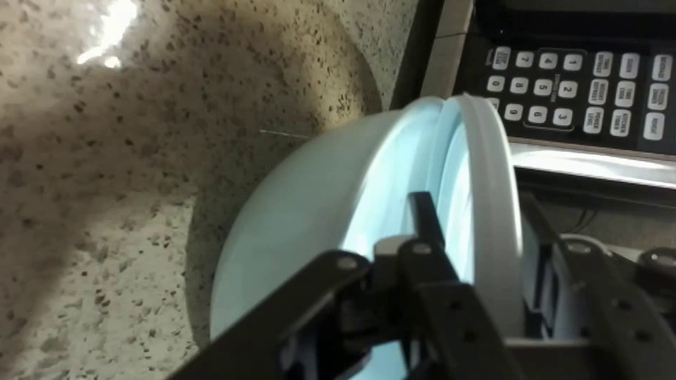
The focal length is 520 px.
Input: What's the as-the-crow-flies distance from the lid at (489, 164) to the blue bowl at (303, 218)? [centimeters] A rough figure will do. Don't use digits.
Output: seven centimetres
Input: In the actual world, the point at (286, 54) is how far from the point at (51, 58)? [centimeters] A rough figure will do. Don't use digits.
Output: eleven centimetres
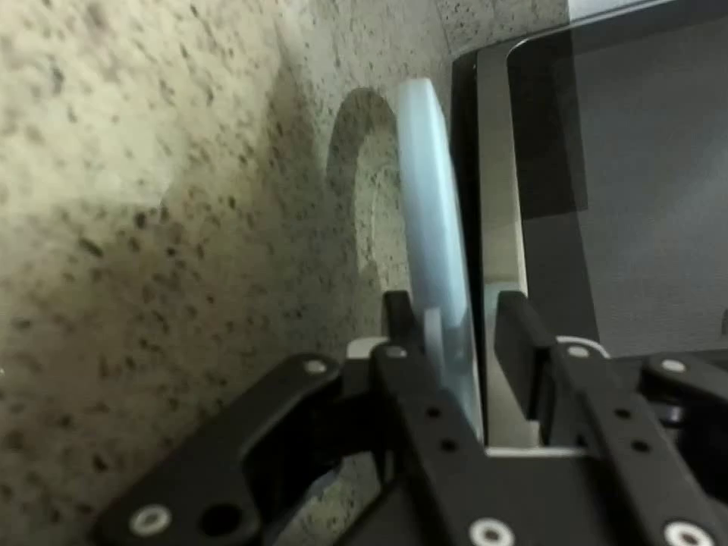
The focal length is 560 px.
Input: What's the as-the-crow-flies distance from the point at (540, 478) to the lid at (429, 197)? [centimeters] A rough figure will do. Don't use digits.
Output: nine centimetres
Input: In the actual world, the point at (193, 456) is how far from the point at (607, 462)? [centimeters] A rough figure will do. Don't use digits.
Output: seven centimetres
